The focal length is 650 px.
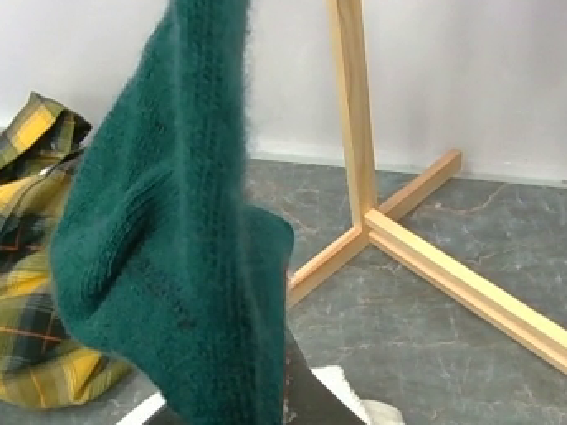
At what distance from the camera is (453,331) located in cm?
55.6

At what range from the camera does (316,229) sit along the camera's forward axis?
0.663 m

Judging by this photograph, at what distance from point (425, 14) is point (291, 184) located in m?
0.226

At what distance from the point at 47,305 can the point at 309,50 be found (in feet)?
1.161

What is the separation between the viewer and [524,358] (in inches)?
20.79

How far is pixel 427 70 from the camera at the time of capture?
2.088 ft

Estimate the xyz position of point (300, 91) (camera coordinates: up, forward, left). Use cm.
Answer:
(12.9, 70.3, -1.7)

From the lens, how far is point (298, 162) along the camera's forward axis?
740 mm

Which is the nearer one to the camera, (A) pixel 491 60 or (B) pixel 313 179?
(A) pixel 491 60

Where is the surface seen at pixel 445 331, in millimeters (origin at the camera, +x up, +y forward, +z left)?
(-103, 557, -140)

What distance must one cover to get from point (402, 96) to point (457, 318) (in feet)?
0.769

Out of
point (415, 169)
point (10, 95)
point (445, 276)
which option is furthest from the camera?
point (10, 95)

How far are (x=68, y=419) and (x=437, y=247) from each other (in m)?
0.373

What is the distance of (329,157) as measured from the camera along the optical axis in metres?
0.736

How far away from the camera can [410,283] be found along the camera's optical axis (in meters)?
0.598

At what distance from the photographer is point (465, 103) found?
647 mm

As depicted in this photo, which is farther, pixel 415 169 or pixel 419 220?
pixel 415 169
